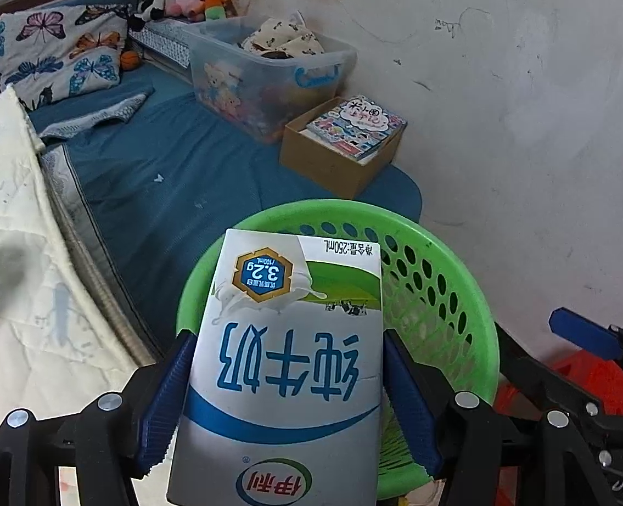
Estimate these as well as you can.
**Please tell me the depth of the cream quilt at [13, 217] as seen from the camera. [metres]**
Close to 0.208 meters.

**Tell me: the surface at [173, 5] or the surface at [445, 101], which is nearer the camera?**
The surface at [445, 101] is in front.

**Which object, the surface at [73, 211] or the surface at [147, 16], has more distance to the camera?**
That's the surface at [147, 16].

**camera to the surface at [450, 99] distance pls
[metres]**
Somewhere near 0.701 meters.

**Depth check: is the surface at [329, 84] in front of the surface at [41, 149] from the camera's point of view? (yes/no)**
no

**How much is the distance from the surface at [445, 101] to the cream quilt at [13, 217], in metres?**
Close to 0.843 meters.

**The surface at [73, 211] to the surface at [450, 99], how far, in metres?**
About 0.906 meters apart.

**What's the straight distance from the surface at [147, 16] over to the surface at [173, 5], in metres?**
Straight line: 0.137 meters.

